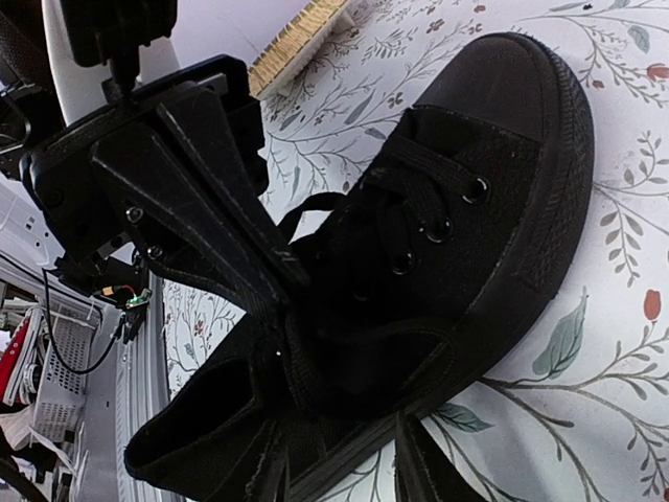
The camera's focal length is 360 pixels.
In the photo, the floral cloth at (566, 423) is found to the right of the gripper.
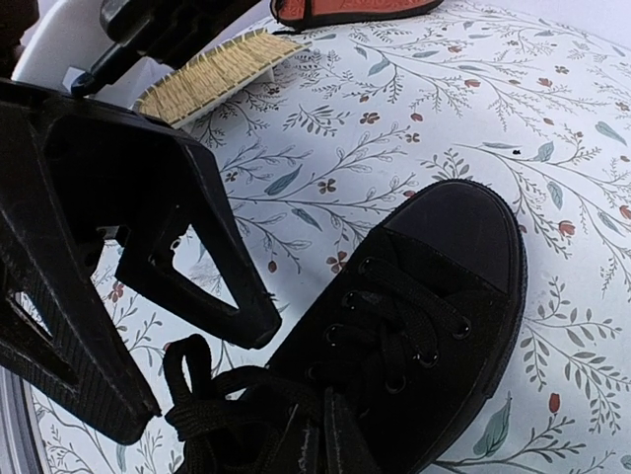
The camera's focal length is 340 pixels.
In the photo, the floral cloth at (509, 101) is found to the right of the gripper.
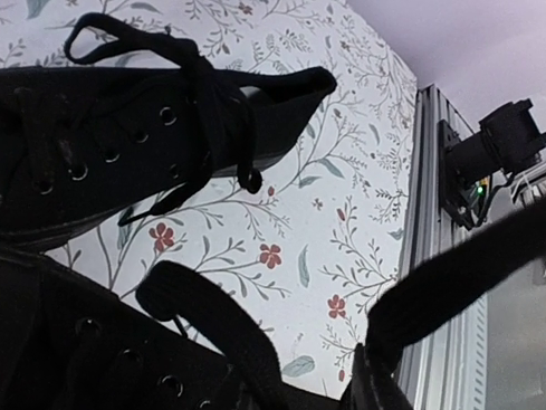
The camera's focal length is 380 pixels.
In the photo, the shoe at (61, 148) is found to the left of the gripper.
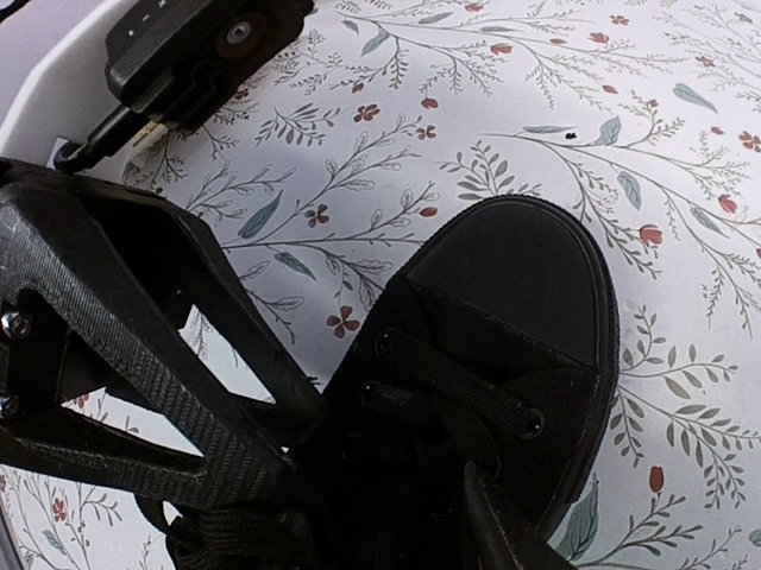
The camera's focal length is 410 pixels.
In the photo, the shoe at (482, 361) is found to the right of the gripper.
